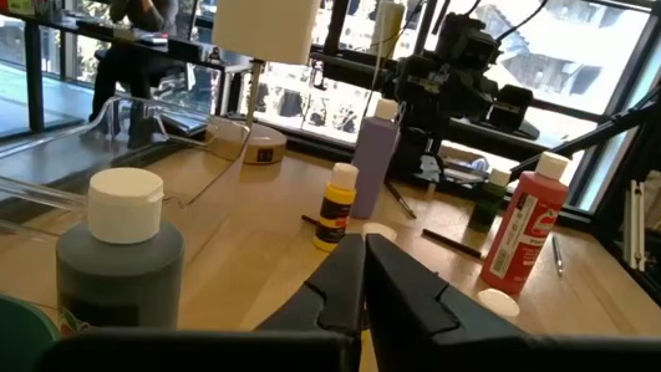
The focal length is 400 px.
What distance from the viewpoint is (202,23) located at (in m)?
3.309

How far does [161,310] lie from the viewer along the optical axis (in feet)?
0.636

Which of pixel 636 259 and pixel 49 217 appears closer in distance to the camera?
pixel 49 217

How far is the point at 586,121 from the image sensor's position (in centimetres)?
318.6

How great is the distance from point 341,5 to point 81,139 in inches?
37.04

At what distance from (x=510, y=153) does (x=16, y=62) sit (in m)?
4.020

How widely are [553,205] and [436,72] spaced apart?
0.244m

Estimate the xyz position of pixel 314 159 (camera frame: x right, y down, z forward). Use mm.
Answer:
(-31, -49, 755)

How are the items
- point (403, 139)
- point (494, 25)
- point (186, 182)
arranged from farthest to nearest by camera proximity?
point (494, 25) → point (403, 139) → point (186, 182)

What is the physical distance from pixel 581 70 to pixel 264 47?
10.754 feet

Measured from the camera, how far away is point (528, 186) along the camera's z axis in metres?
0.432

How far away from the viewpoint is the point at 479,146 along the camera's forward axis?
3.589ft

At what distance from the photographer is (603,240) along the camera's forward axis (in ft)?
2.294

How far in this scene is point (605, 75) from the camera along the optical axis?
306.2cm

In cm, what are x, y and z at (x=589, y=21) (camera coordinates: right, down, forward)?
(191.4, -121.6, 296.7)

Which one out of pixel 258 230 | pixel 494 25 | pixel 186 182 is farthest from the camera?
pixel 494 25

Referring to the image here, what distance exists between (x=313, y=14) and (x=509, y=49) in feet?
9.837

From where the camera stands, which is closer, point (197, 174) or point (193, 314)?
point (193, 314)

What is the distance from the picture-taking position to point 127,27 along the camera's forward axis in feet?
6.690

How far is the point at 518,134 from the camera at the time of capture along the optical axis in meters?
1.087

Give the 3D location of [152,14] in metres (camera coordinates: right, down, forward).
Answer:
(-1.144, -1.103, 2.533)

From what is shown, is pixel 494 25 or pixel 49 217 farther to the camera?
pixel 494 25

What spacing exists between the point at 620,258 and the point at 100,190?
745 millimetres
